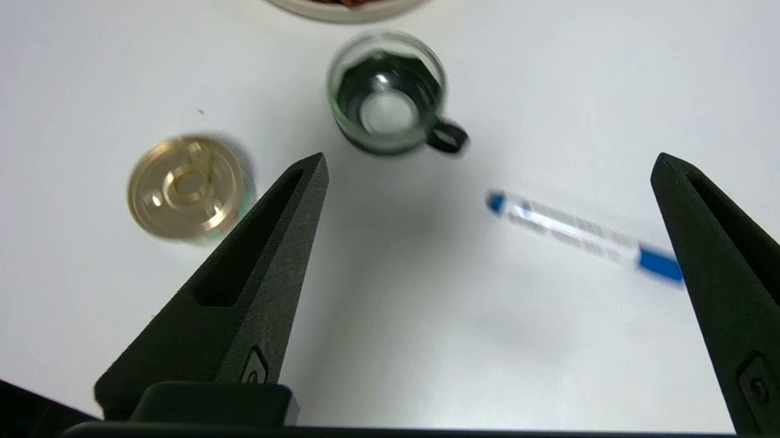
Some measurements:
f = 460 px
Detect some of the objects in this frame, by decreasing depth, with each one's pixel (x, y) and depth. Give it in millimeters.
1. glass cup: [386, 90], 340 mm
2. blue and white marker: [593, 237], 323 mm
3. tin can: [193, 188], 276 mm

